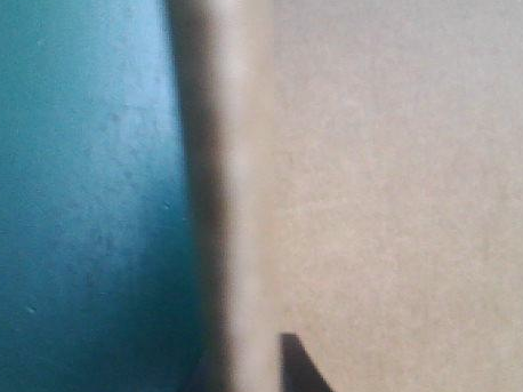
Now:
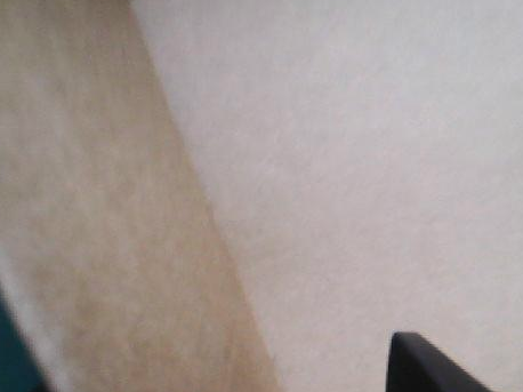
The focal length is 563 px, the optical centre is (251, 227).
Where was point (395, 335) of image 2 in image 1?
on the gripper
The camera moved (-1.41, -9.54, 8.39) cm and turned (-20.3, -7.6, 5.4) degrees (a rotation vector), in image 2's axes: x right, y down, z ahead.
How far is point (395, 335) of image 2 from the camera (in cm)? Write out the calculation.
Match in image 1: it moves with the camera, so can't triangulate
Depth by eye ≈ 11.6 cm
